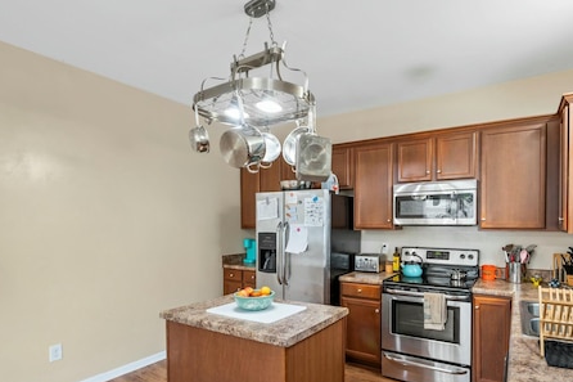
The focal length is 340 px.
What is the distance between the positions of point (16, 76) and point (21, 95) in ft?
0.44

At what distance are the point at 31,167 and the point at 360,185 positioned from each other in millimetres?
2780

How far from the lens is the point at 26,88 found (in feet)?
9.35

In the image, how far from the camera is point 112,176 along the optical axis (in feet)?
10.7

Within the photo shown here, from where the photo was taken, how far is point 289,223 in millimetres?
3402

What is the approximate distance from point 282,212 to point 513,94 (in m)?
2.45

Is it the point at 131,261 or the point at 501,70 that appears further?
the point at 131,261

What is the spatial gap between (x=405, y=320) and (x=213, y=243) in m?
2.36

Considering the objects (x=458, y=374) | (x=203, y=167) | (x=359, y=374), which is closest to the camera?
(x=458, y=374)

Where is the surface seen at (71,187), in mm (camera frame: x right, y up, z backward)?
(-1757, 8, -3009)

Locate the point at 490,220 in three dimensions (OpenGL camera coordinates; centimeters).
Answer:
(177, -26, -273)

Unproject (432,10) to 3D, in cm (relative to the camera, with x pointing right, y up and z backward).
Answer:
(91, 109, -209)

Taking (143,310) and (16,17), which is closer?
(16,17)

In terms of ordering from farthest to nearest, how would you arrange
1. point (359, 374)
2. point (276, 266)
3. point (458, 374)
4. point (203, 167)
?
point (203, 167) > point (276, 266) > point (359, 374) > point (458, 374)

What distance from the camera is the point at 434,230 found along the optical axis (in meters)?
3.28

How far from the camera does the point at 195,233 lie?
391 cm

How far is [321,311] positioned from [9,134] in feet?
8.56

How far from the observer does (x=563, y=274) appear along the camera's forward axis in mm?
2423

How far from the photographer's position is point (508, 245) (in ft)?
9.42

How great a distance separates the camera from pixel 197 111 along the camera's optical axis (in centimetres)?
201

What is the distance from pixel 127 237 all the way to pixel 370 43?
2.72 m

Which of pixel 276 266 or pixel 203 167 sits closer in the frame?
pixel 276 266

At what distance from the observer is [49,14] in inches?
94.4
